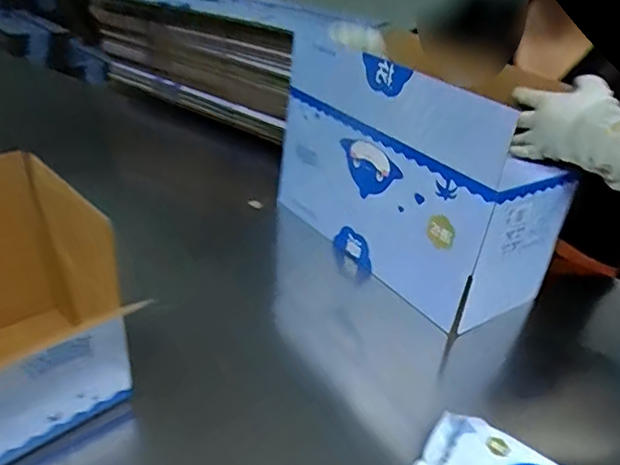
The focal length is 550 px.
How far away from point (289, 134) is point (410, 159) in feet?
0.83

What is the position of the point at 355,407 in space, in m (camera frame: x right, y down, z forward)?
(0.076, 0.291, 0.911)

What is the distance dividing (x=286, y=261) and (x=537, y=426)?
498 millimetres

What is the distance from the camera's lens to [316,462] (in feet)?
3.10

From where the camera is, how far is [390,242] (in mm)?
780

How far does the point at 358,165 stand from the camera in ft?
2.56

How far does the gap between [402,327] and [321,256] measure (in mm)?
188

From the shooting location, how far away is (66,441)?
1.788 ft

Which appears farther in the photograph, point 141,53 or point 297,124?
point 141,53

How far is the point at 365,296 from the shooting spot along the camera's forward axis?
2.789 feet

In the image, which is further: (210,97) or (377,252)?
(210,97)

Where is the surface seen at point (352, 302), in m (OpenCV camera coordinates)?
(0.069, 0.113, 0.882)

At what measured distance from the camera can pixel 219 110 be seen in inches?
51.05

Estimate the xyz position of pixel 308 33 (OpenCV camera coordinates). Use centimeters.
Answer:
(-0.3, -29.2, 80.6)

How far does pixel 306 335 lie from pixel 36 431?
21.71 inches

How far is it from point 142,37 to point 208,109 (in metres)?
0.21

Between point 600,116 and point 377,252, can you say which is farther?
point 377,252

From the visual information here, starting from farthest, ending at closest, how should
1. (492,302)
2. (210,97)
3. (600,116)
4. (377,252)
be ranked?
(210,97), (377,252), (492,302), (600,116)

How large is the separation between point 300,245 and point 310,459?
1.224 feet

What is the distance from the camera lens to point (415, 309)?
770 mm

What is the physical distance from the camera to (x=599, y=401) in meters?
0.85

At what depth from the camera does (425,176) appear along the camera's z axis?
2.268 ft

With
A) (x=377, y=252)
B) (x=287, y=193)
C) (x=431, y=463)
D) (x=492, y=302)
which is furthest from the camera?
(x=287, y=193)
